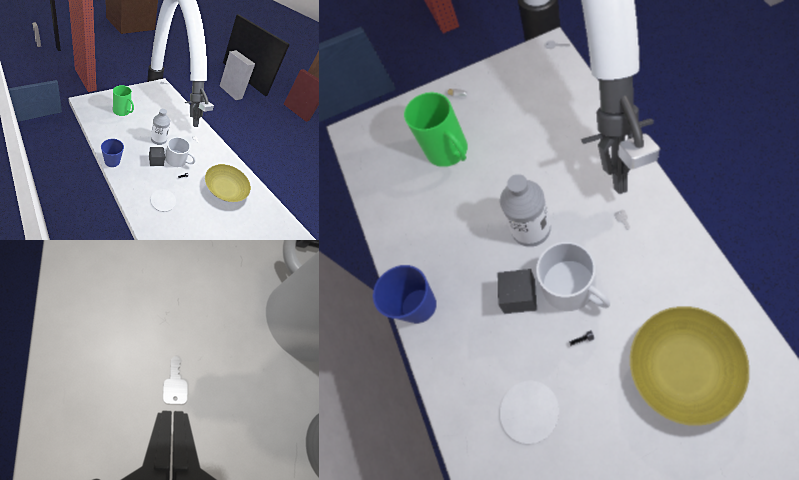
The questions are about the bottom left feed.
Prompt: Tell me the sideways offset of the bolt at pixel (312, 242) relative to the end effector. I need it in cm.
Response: Just about 15.0 centimeters to the right.

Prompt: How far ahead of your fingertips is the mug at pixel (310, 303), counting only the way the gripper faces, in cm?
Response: 5.5 centimeters along the approach axis.

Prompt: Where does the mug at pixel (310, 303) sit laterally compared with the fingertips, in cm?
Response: Roughly 10.1 centimeters to the right for the mug at pixel (310, 303).

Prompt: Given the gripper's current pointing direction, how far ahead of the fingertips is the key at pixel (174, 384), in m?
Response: Roughly 0.051 meters ahead of the tips.

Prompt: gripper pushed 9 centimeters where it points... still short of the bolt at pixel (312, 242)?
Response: yes

